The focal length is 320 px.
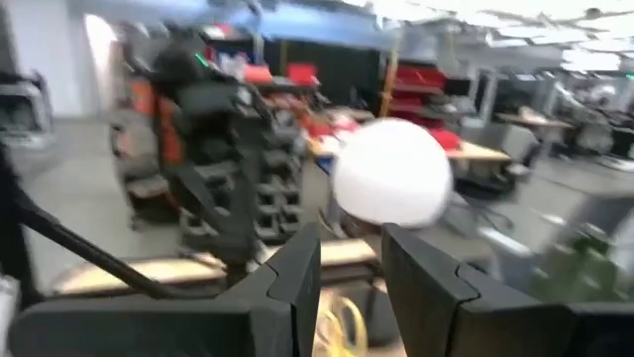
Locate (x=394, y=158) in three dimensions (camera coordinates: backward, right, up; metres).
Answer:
(-0.489, 0.117, 0.033)

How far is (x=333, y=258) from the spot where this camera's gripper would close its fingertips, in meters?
0.76

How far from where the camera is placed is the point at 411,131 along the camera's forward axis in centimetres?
50.2

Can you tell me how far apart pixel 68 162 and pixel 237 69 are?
9.555 feet

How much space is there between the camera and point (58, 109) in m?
4.55

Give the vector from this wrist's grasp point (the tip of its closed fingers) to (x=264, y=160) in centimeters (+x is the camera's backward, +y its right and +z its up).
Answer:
(-25.9, -7.2, 4.1)

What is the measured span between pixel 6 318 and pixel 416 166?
0.68 m

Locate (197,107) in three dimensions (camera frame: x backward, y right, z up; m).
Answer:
(-0.319, -0.121, 0.073)

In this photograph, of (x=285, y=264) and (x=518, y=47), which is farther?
(x=518, y=47)

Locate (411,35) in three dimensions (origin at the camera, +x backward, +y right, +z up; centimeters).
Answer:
(-500.6, 147.2, 228.0)

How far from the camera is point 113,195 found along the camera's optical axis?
3.01 metres

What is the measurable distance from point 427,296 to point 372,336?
0.57 metres

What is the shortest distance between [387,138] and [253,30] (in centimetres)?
466.0

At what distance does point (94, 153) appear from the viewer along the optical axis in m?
4.06

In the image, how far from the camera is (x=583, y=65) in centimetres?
487.3

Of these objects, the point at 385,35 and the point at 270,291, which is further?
the point at 385,35

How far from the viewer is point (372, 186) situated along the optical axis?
0.49 meters

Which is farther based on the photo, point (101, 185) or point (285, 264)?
point (101, 185)

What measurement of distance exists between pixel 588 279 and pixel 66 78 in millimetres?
5881

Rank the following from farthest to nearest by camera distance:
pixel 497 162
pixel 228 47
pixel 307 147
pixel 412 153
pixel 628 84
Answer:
pixel 628 84, pixel 228 47, pixel 497 162, pixel 307 147, pixel 412 153

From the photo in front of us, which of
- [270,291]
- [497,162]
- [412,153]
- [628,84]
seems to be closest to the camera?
[270,291]

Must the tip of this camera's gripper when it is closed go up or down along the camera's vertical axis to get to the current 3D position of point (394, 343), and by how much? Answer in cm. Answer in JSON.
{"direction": "down", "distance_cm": 28.0}

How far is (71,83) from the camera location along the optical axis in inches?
178.42

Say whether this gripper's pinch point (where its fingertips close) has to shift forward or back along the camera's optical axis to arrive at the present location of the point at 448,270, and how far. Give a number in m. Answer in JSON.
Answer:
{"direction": "back", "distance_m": 0.039}

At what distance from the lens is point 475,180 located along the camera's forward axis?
3.11m

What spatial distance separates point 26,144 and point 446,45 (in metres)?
6.15

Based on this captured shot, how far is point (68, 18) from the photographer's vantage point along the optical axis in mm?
4321
